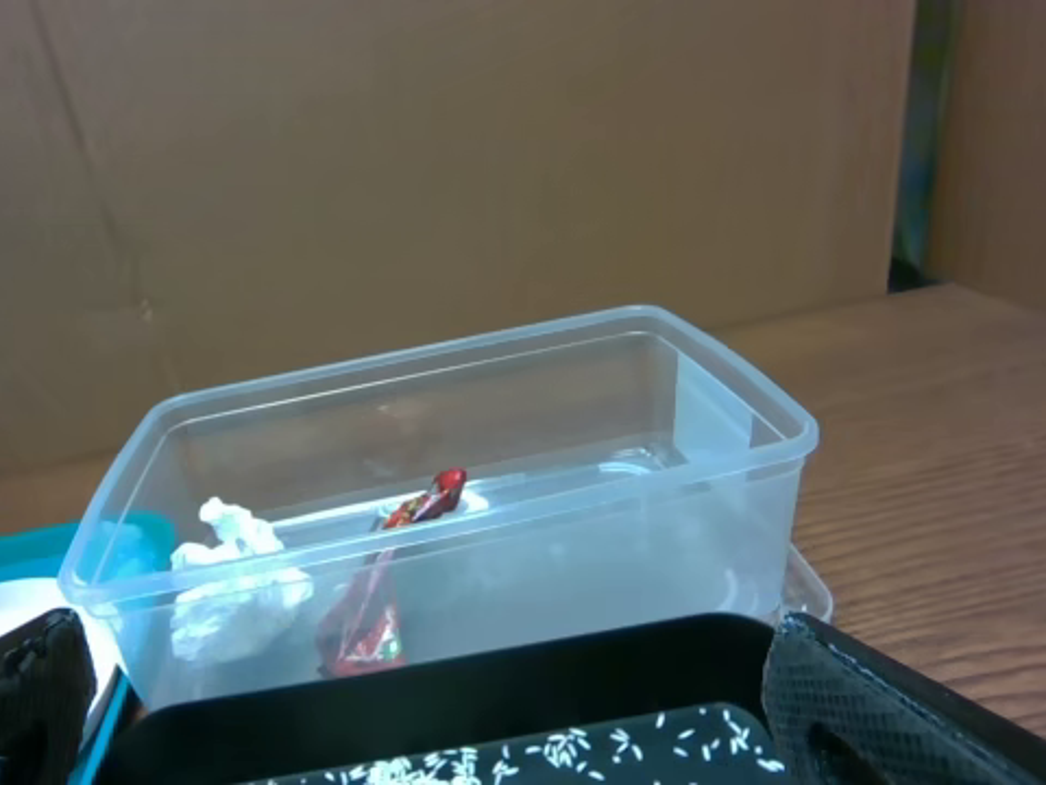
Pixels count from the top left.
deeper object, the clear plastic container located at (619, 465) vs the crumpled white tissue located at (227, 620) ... the clear plastic container
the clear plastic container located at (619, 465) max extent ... 30.1 cm
